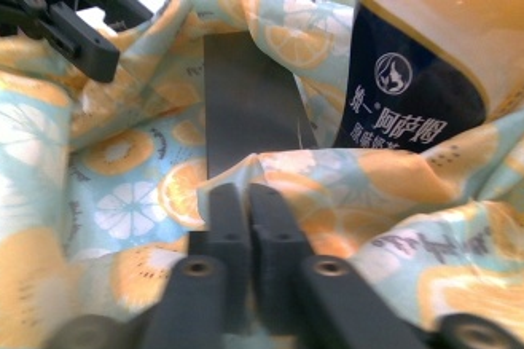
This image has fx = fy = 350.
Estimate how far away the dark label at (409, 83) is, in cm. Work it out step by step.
Real size ≈ 3.8 cm
Edges: (349, 74), (479, 94)
Apparent size = √((479 - 349)² + (94 - 74)²) = 132 px
Distance from the camera = focal length × real size / apparent size = 350 × 3.8 / 132 = 10.1 cm
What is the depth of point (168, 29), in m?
0.199
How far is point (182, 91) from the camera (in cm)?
23.6
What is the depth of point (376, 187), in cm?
9.5
